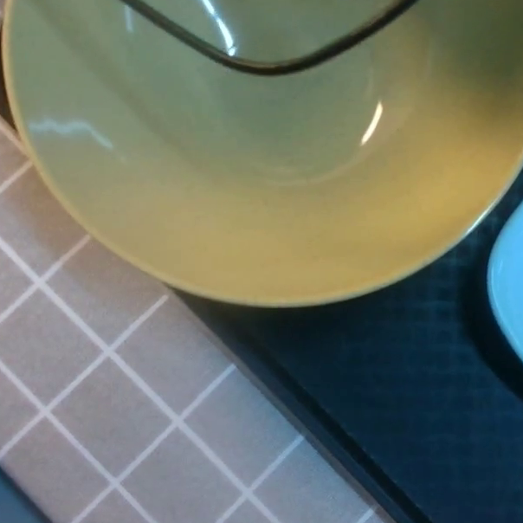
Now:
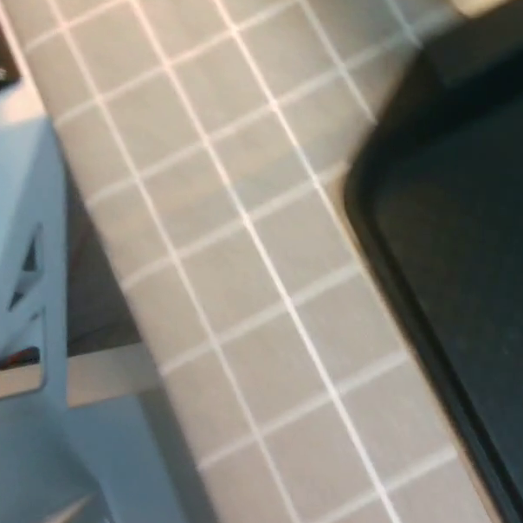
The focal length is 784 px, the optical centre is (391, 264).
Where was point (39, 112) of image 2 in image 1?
out of view
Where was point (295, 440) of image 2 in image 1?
[17, 335]
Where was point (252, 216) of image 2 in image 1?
out of view
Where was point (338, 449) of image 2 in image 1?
[61, 330]
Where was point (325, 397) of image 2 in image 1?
[34, 289]
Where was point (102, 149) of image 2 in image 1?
out of view
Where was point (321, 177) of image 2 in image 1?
out of view
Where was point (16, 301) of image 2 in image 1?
out of view
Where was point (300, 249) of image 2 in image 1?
out of view
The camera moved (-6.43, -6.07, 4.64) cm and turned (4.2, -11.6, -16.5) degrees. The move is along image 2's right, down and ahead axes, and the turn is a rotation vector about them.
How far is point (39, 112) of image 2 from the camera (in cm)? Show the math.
Same point in image 1: out of view, so can't triangulate
Depth: about 43.8 cm
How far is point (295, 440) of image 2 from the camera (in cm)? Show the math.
Same point in image 1: (17, 335)
Lens distortion: small
Corrected for the turn = (17, 335) rotated by (-4.2, 11.6, 16.5) degrees = (182, 305)
Shift in y = 305 - 440 = -135 px
Pixels from centre = 305 - 264 = 41 px
Depth = (focal length * move down - pixels from centre * move ahead) / shift = (784 * (-6.07) - 41 * 4.64) / (-135) = (-4758.88 - 190.24) / (-135) = -4949.12 / (-135) = 36.7 cm
